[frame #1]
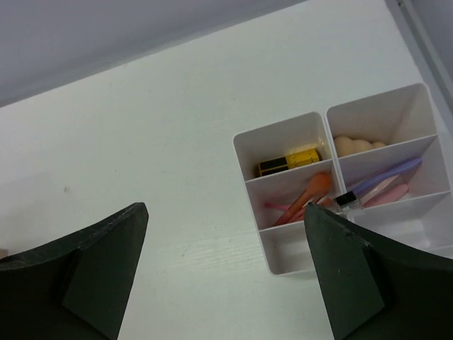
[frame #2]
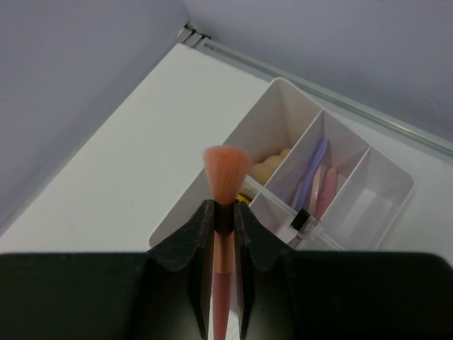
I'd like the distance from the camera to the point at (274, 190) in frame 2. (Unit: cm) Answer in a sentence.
The estimated depth of the point at (274, 190) in frame 2 from the camera is 25.7 cm.
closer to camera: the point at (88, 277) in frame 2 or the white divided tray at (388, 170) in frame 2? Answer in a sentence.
Between the point at (88, 277) in frame 2 and the white divided tray at (388, 170) in frame 2, the lens is nearest to the point at (88, 277) in frame 2.
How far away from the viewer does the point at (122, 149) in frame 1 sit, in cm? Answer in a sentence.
The point at (122, 149) in frame 1 sits 50.8 cm from the camera.
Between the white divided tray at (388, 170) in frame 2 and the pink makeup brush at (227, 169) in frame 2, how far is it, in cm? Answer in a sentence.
The 3D distance between the pink makeup brush at (227, 169) in frame 2 and the white divided tray at (388, 170) in frame 2 comes to 19.9 cm.
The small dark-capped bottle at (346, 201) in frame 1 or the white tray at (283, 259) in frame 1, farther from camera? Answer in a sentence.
For the small dark-capped bottle at (346, 201) in frame 1 versus the white tray at (283, 259) in frame 1, the deeper object is the white tray.
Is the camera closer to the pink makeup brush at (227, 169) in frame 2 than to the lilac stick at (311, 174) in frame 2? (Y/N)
Y
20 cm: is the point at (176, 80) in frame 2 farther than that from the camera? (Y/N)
Y
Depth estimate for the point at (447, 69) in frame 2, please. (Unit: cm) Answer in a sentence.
The distance from the camera to the point at (447, 69) in frame 2 is 28.8 cm.
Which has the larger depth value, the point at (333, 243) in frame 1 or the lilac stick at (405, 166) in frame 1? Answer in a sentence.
Of the pair the point at (333, 243) in frame 1 and the lilac stick at (405, 166) in frame 1, the one farther out is the lilac stick at (405, 166) in frame 1.
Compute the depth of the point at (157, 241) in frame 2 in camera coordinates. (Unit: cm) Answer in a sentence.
Measured from the camera, the point at (157, 241) in frame 2 is 23.5 cm away.
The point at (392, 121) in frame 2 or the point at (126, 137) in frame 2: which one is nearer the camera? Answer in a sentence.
Depth-wise, of the point at (392, 121) in frame 2 and the point at (126, 137) in frame 2, the nearer is the point at (392, 121) in frame 2.
